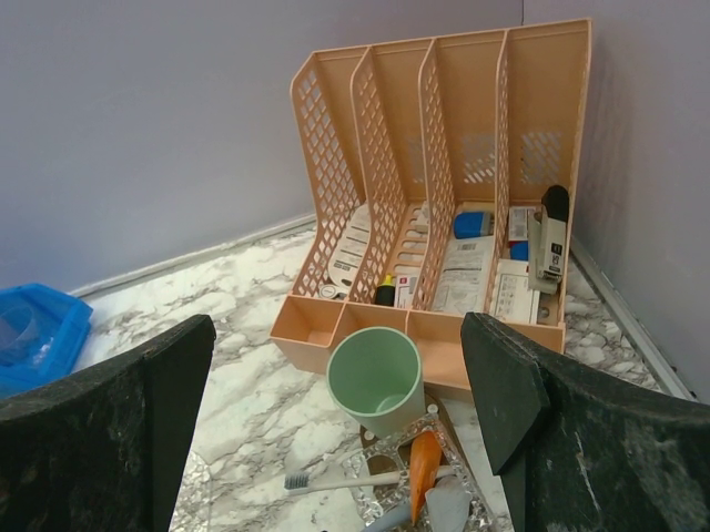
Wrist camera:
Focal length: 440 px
[request] Distance of the spot at x=142, y=197 from the lens?
1) 71cm 2) 142cm 3) 50cm 4) 100cm
[reply] 1)
[request] Distance of the spot at x=179, y=116 from the lens?
1) 20cm 2) 29cm 3) 43cm 4) 62cm
[reply] 4)
[request] Distance of the spot at x=517, y=415 from the lens?
1) 21cm 2) 10cm 3) 42cm
[reply] 2)
[request] Distance of the spot at x=123, y=327 from the lens?
1) 41cm 2) 73cm 3) 131cm 4) 235cm
[reply] 2)
[request] Distance of the spot at x=182, y=69 from the lens?
1) 121cm 2) 28cm 3) 58cm
[reply] 3)
[request] Distance of the spot at x=105, y=494 from the lens?
1) 24cm 2) 14cm 3) 8cm
[reply] 3)
